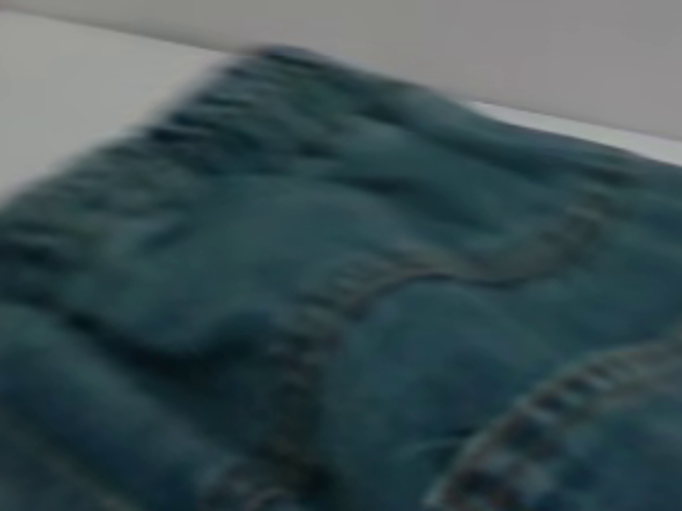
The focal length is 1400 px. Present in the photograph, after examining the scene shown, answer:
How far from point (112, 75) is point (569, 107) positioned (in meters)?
0.207

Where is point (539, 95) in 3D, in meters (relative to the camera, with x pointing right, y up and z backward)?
(0.071, 0.057, -0.495)

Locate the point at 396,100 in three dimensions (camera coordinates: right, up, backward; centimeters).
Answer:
(2.0, 5.6, -50.2)

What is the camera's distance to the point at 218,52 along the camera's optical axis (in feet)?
1.971

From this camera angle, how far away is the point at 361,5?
0.550 m

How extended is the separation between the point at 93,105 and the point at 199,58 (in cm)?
6.0

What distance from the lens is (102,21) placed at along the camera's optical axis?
70.5 cm

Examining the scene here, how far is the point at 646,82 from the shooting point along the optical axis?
1.502 ft

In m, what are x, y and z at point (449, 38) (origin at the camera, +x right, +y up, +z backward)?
(0.041, 0.082, -0.520)

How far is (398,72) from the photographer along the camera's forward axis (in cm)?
54.9

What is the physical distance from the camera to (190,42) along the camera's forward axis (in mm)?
652

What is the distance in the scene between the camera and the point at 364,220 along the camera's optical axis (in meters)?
0.401

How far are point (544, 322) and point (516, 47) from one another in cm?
18.7

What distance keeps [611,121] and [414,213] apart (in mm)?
109

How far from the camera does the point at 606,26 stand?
46.0 cm

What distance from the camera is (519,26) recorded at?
0.490 m
